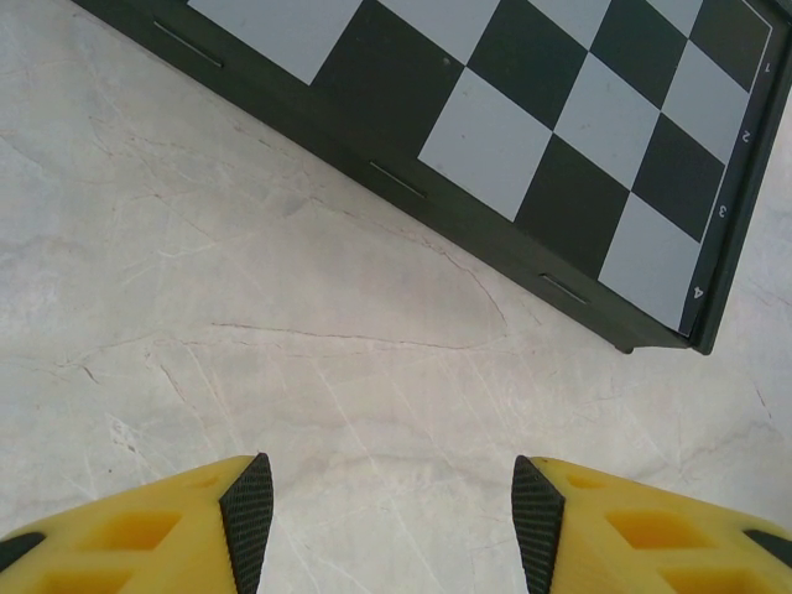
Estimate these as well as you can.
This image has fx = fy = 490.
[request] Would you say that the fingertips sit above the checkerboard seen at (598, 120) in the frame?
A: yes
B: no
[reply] B
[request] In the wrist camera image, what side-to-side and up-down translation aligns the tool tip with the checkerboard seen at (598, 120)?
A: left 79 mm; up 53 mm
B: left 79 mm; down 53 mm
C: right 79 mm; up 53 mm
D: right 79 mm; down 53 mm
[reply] C
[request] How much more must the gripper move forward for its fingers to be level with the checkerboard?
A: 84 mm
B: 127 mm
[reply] B
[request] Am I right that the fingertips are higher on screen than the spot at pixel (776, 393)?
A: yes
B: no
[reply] B
